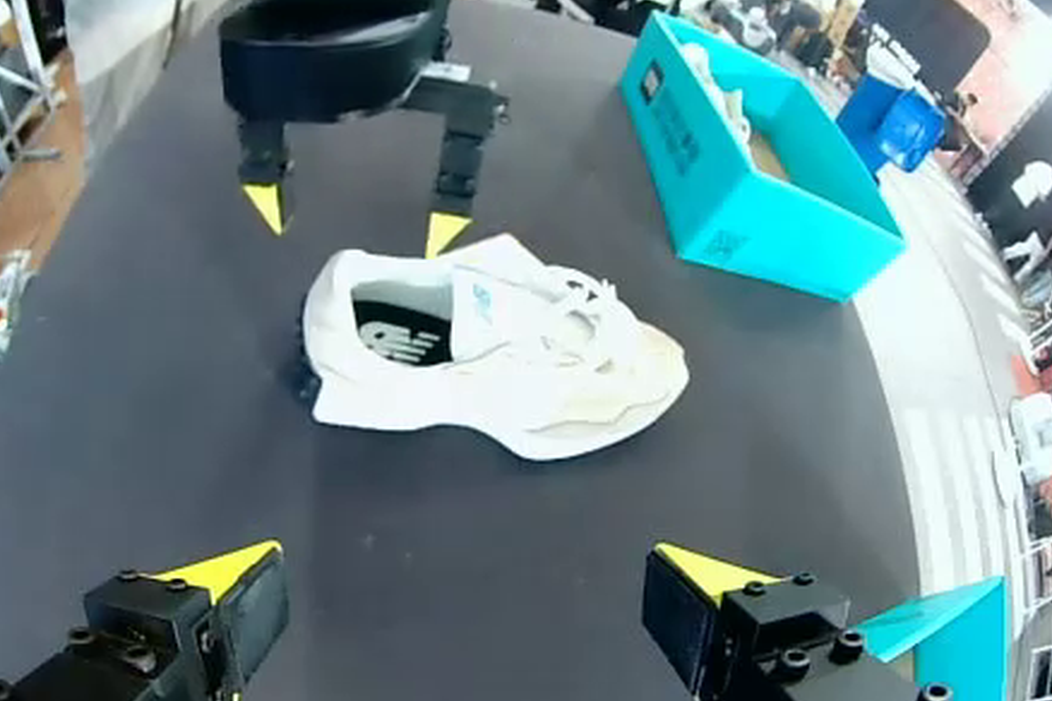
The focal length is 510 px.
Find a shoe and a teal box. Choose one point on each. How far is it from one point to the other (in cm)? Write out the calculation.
Shoe: at (498, 342), depth: about 29.9 cm
Teal box: at (745, 176), depth: about 39.3 cm
Gap in the image plane: about 28.8 cm
Depth gap = 39.3 - 29.9 = 9.4 cm
Distance = sqrt(gap in the image plane^2 + depth gap^2) = sqrt(28.8^2 + 9.4^2) = 30.3 cm
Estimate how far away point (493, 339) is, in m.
0.300
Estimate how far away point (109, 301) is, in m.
0.351
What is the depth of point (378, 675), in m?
0.280
